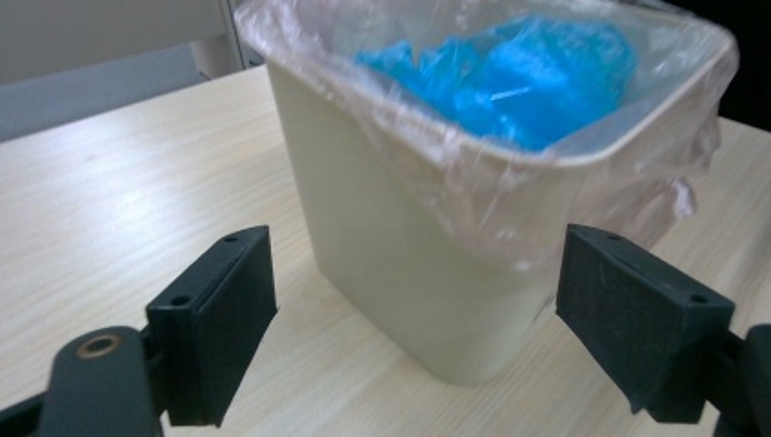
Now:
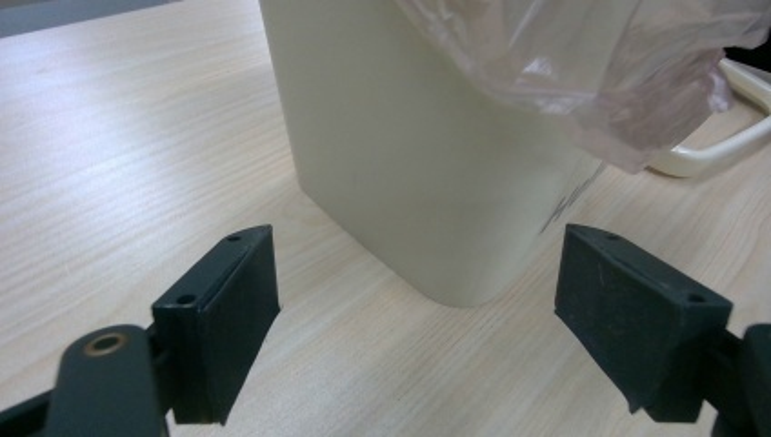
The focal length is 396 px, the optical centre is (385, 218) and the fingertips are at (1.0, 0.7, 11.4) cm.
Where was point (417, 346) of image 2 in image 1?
[425, 426]
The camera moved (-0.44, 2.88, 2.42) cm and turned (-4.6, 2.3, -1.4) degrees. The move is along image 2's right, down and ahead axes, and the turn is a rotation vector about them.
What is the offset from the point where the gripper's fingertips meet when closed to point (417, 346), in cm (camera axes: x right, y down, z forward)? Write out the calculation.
Same point in image 1: (425, 426)
Lens distortion: small
With the camera's turn undone = (425, 426) rotated by (4.6, -2.3, 1.4) degrees = (403, 387)
Disparity in y = 387 - 346 = 41 px
Pixels from centre = 387 - 218 = 169 px
Depth = (focal length · move down - pixels from centre · move ahead) / disparity = (396 · 2.88 - 169 · 2.42) / 41 = (1140.48 - 408.98) / 41 = 731.5 / 41 = 17.8 cm
Right of the camera = (x - centre x) · depth / focal length = (417 - 385) · 17.8 / 396 = 1.4 cm
Down from the camera = (y - centre y) · depth / focal length = (346 - 218) · 17.8 / 396 = 5.8 cm
From the fingertips = (right, down, depth) - fingertips = (1.4, 5.8, 17.8) - (1.0, 0.7, 11.4) = (0.4, 5.1, 6.4) cm
Between the fingers? no
